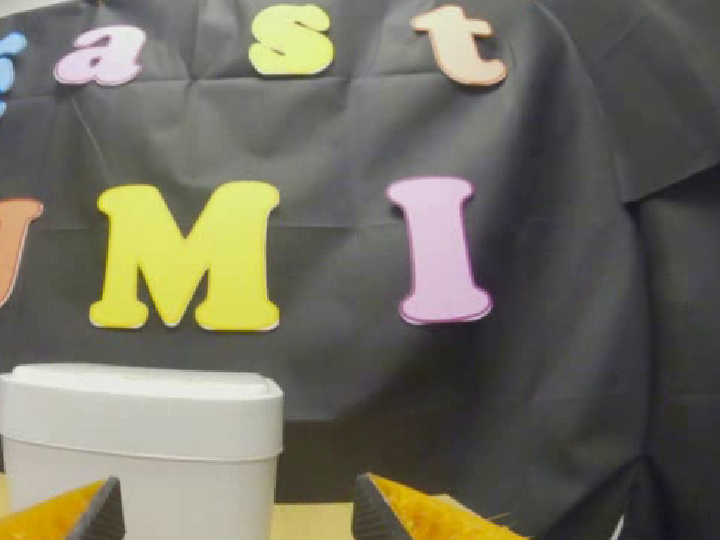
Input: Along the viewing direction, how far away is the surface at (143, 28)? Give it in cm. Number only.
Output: 97.3
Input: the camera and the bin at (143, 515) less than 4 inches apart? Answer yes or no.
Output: no
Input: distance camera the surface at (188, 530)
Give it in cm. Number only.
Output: 24.6
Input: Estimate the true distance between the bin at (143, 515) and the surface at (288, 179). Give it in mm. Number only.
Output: 745
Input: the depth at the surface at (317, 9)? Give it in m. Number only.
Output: 1.020
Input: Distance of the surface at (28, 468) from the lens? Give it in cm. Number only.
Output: 22.0
